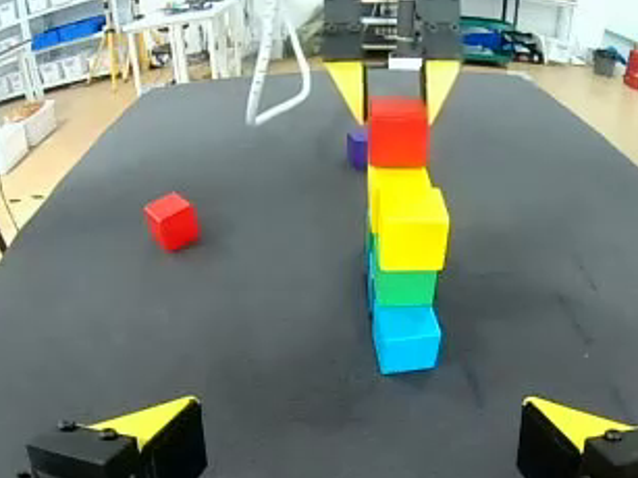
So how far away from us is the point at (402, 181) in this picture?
around 21.7 cm
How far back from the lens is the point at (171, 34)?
around 253.7 cm
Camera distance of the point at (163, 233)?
around 31.8 cm
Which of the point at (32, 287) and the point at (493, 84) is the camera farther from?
the point at (493, 84)
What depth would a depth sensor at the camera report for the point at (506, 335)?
around 24.2 cm
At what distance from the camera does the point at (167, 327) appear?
around 26.5 cm
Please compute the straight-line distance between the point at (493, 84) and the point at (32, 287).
around 69.2 cm
